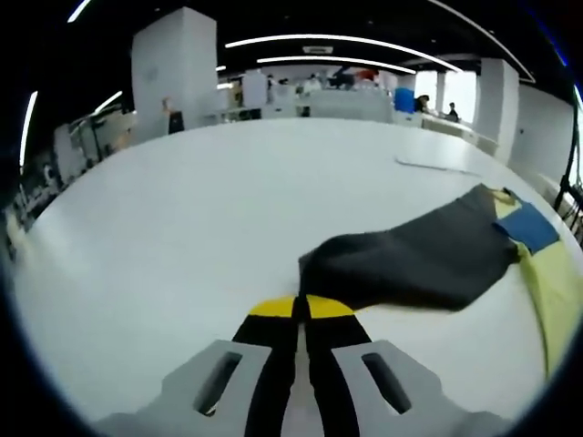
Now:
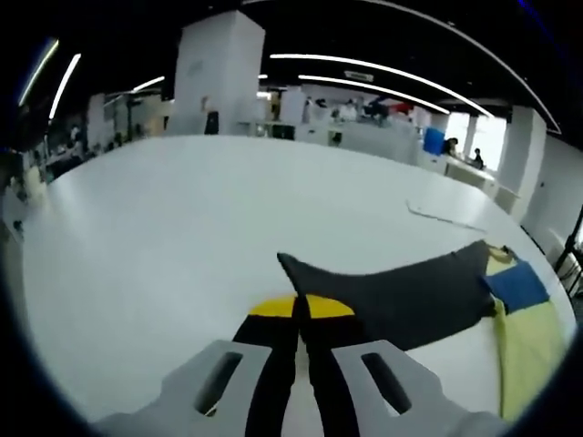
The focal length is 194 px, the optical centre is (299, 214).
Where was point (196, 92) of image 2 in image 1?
[156, 97]
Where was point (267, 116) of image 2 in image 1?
[231, 105]
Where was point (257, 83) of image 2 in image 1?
[216, 75]
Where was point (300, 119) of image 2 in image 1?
[264, 100]
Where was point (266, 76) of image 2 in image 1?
[224, 67]
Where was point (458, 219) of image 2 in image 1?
[451, 166]
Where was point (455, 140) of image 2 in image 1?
[427, 97]
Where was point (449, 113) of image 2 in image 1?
[416, 73]
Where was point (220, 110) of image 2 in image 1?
[183, 110]
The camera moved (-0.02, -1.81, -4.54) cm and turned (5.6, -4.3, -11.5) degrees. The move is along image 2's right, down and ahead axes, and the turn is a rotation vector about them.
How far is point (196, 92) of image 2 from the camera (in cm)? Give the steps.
In image 1: (156, 97)
Lens distortion: too large to triangulate
Estimated depth ~ 203.6 cm
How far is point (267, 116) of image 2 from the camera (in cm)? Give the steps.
In image 1: (231, 105)
Lens distortion: too large to triangulate
Estimated depth ~ 227.9 cm
